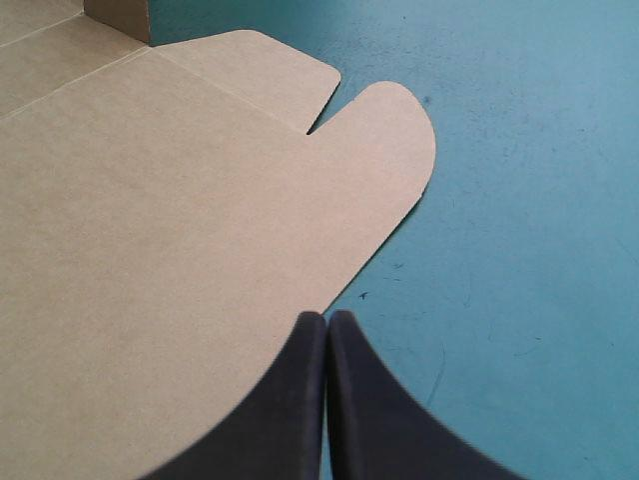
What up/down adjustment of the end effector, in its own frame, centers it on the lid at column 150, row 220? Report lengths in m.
0.042 meters down
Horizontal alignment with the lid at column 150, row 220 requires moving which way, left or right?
left
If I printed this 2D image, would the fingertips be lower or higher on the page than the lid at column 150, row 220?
lower
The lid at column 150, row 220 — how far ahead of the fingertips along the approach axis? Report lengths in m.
~0.194 meters
